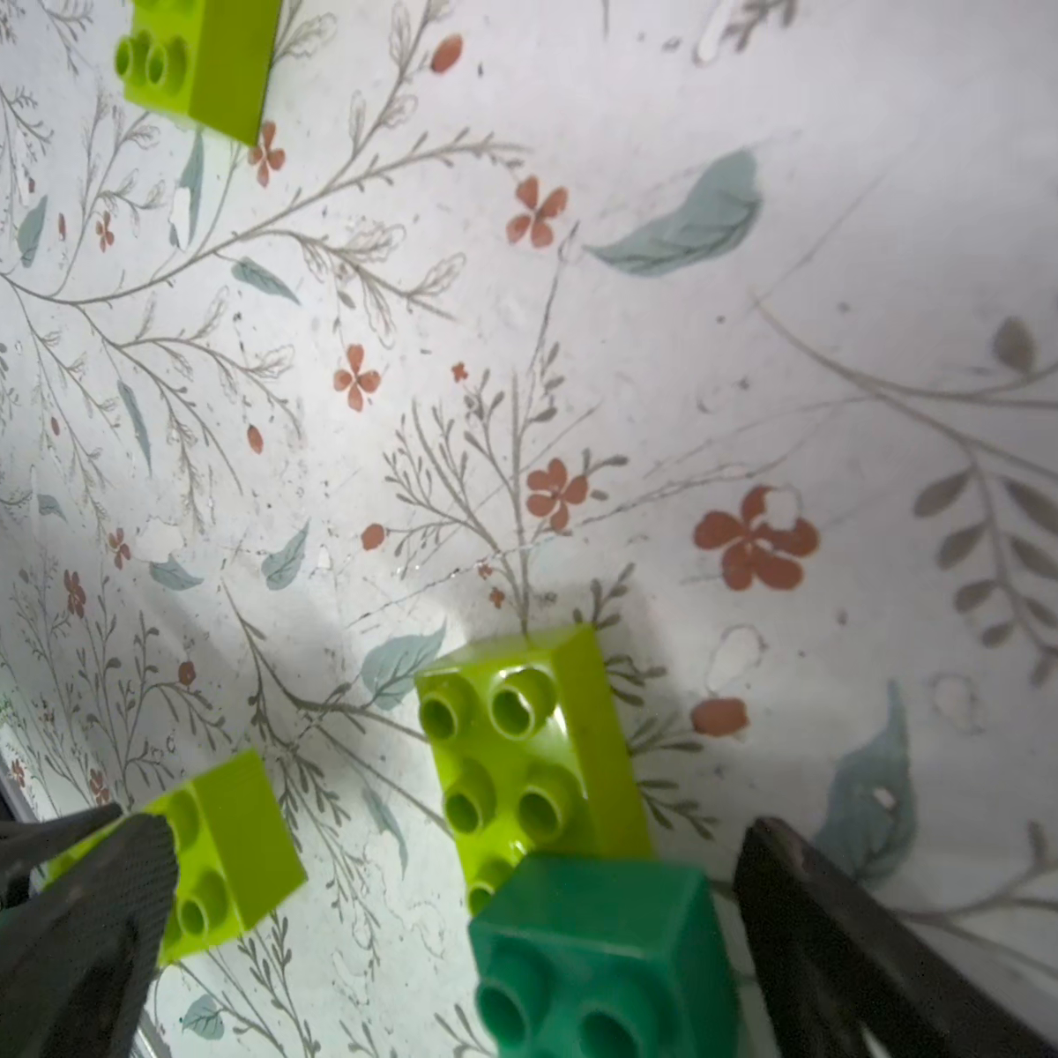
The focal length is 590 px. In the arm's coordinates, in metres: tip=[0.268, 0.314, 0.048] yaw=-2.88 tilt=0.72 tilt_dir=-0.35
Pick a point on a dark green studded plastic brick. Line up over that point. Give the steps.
Dark green studded plastic brick: pixel (607, 953)
Spot straight below the gripper: (500, 819)
Offset right in the image ≈ 0.027 m
Offset up in the image ≈ -0.001 m
Image right, in the arm's axes = (cos(yaw), sin(yaw)) = (cos(-2.88), sin(-2.88)) = (-0.966, -0.259)
Image up, in the arm's axes = (-sin(yaw), cos(yaw)) = (0.259, -0.966)
Move = offset right × image right + offset up × image up = 0.027 × (-0.966, -0.259) + (-0.001) × (0.259, -0.966) = (-0.026, -0.006) m
Goal = tip + move = (0.268, 0.314) + (-0.026, -0.006) = (0.242, 0.308) m
Length of the move = √((-0.026)² + (-0.006)²) = 0.027 m
Lined up already (within 0.02 m)? 0.027 ≥ 0.02, so no
